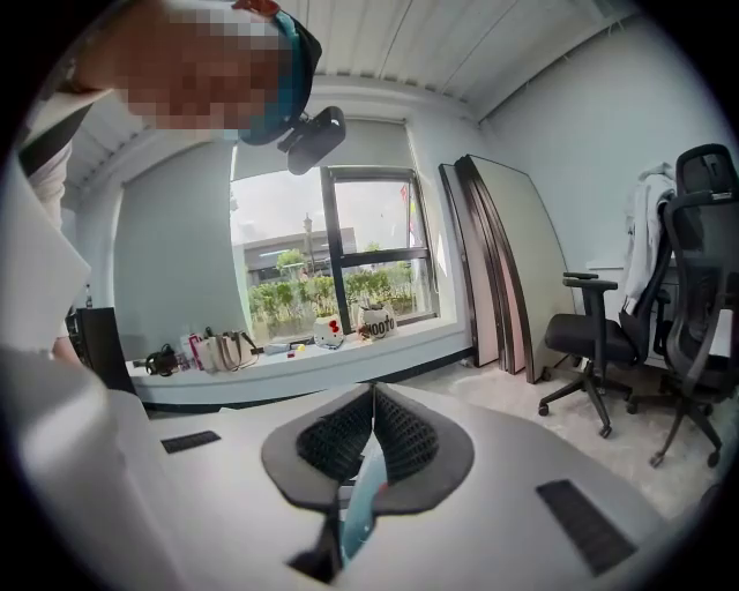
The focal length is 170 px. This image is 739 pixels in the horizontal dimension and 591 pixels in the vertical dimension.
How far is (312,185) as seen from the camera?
4.733 feet

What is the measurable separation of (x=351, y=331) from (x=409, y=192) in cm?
158.2

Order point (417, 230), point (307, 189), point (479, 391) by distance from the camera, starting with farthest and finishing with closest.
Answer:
1. point (417, 230)
2. point (307, 189)
3. point (479, 391)

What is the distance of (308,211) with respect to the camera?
4.785 feet

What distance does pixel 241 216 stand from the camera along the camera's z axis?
129.8 cm

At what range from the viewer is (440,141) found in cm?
142.7

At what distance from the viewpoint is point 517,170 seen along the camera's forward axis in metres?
1.309

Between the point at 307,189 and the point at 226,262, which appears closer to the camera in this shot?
the point at 226,262

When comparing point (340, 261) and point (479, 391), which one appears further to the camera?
point (340, 261)

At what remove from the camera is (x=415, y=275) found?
5.816 ft

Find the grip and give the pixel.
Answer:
(360, 496)

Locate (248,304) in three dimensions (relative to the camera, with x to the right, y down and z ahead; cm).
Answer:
(-113.8, 7.5, 137.7)

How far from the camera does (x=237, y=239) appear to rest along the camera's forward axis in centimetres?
130.3

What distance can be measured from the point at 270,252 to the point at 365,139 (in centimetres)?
150.4

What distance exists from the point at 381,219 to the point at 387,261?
16.92 inches

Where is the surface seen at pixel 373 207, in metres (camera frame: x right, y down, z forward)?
(-0.008, -0.888, 1.626)

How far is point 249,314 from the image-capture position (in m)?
1.382

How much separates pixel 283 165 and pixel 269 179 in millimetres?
189
